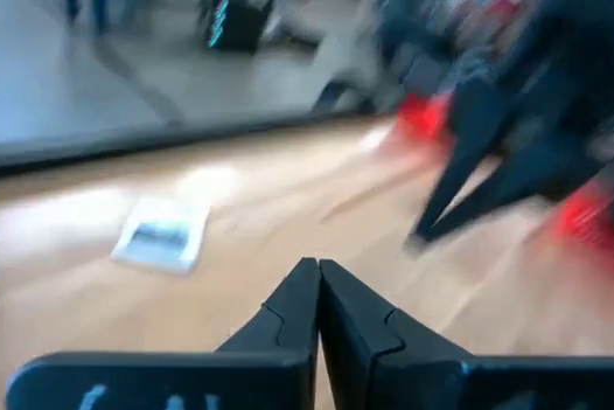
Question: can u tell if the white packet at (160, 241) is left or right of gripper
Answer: left

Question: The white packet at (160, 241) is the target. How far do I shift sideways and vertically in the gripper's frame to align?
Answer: left by 10.3 centimetres, down by 5.7 centimetres

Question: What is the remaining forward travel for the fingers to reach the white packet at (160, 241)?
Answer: around 15.3 centimetres

